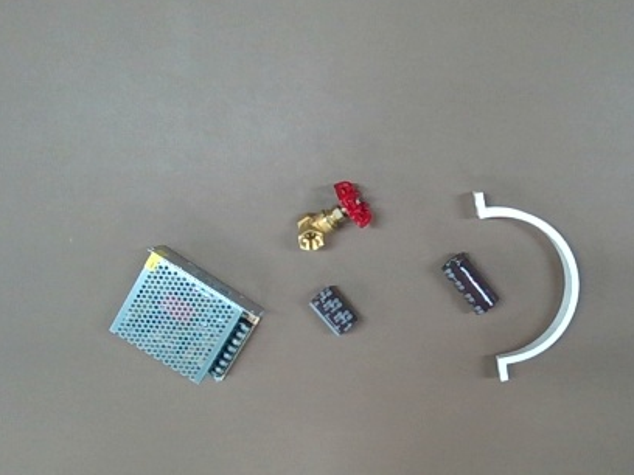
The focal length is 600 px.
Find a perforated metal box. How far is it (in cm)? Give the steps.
Position in the image: (181, 315)
Opposite edges: (133, 285), (239, 350)
Size in pixels = √((239 - 133)² + (350 - 285)²) = 124 px
Physical size ≈ 12.7 cm
Distance from the camera = focal length · physical size / size in pixels = 600 · 12.7 / 124 = 61.5 cm
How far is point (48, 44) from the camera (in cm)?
60.3
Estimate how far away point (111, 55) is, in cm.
60.3
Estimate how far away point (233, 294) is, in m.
0.638
